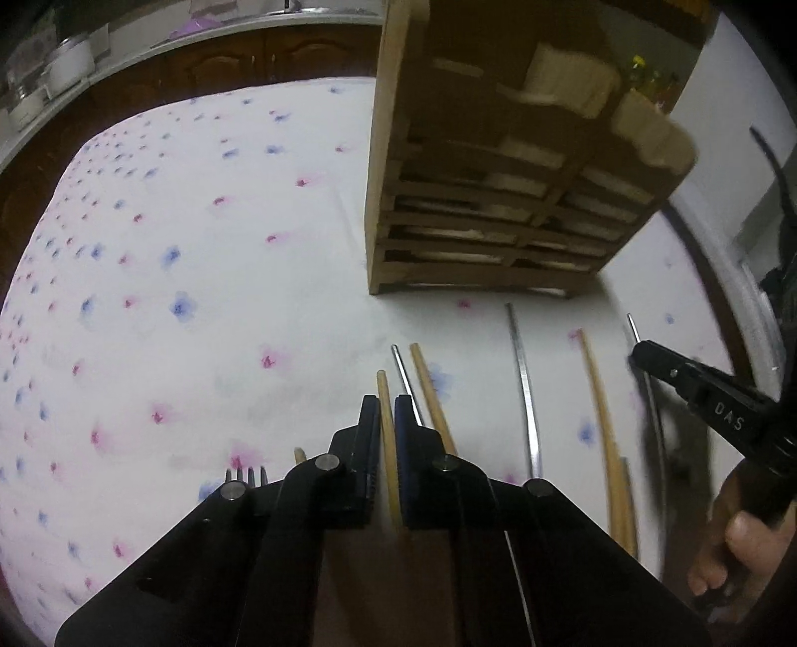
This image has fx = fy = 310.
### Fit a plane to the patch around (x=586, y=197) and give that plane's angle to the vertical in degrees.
0

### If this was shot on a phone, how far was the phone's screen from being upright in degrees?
61

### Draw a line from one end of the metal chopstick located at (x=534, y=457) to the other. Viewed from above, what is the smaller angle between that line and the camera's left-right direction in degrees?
86

